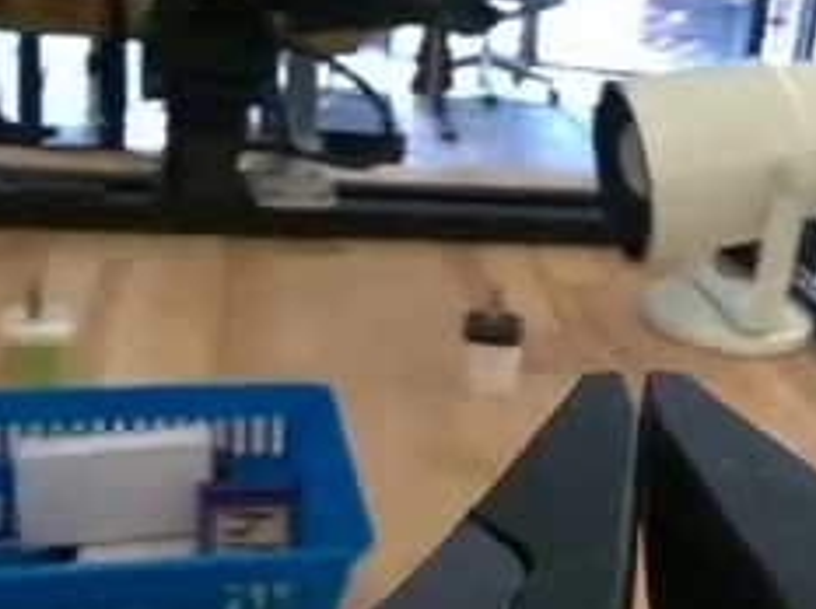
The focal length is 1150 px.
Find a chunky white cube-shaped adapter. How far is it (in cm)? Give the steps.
Location: (106, 481)
Opposite edges: (14, 494), (210, 481)
Apparent size = sqrt((210 - 14)^2 + (494 - 481)^2) = 196 px
Actual size: about 6.2 cm
Depth = focal length * actual size / apparent size = 1150 * 6.2 / 196 = 36.4 cm
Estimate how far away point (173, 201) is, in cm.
72.6
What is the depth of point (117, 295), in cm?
62.8
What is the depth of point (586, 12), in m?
4.161
